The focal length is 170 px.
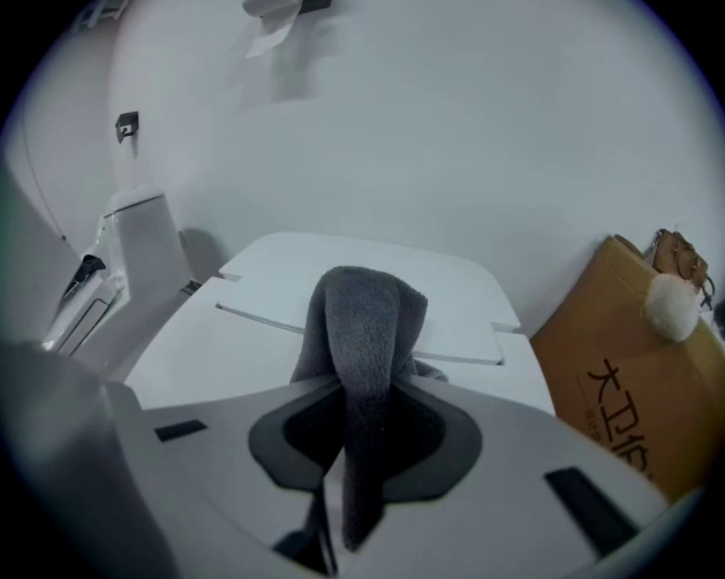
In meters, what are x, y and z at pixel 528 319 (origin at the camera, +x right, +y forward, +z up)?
(0.503, 0.404, -0.093)

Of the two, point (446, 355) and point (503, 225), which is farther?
point (503, 225)

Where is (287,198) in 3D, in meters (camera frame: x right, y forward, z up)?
(-0.191, 0.395, 0.231)

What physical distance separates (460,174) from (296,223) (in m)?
0.399

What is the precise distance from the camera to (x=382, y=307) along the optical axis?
0.098 meters

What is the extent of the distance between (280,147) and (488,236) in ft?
1.680

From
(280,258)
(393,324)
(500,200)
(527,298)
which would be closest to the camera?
(393,324)

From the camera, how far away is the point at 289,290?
0.183 meters

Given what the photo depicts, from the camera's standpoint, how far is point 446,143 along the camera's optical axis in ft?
0.799

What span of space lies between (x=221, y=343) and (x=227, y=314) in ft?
0.112

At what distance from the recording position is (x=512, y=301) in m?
0.390

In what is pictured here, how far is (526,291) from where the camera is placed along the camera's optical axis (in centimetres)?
36.1

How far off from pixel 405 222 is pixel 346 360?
0.345m

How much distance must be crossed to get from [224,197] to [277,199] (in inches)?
9.01

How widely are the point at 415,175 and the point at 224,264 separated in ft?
2.575

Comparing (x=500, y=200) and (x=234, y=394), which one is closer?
(x=234, y=394)

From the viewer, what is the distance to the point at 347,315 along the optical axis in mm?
96

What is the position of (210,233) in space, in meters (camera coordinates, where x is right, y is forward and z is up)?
(-0.604, 0.549, 0.222)

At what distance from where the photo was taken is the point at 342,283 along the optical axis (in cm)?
10.2

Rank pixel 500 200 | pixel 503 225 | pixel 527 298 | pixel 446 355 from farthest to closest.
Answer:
pixel 527 298 → pixel 503 225 → pixel 500 200 → pixel 446 355

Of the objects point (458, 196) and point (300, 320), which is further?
point (458, 196)

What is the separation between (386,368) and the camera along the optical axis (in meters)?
0.088

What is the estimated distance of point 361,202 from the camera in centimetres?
35.9
